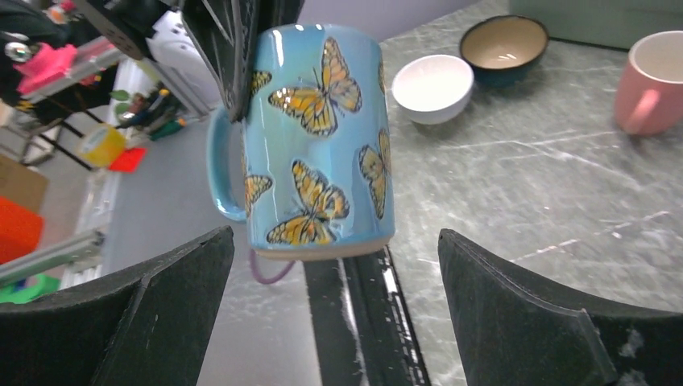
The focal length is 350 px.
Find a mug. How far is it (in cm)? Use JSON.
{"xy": [316, 213], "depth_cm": 16.5}
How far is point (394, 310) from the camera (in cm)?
43.0
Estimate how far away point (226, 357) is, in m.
0.46
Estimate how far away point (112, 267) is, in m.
0.62
